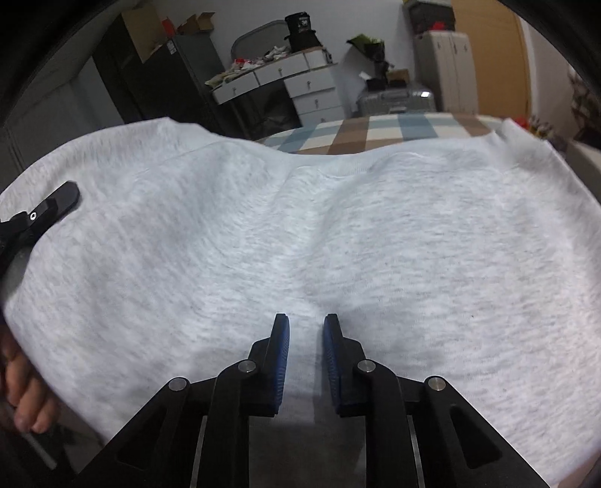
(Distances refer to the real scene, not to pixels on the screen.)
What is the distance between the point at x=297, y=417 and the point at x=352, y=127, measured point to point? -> 449 mm
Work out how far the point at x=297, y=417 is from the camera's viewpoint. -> 94 mm
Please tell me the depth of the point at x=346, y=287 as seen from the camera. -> 132 mm
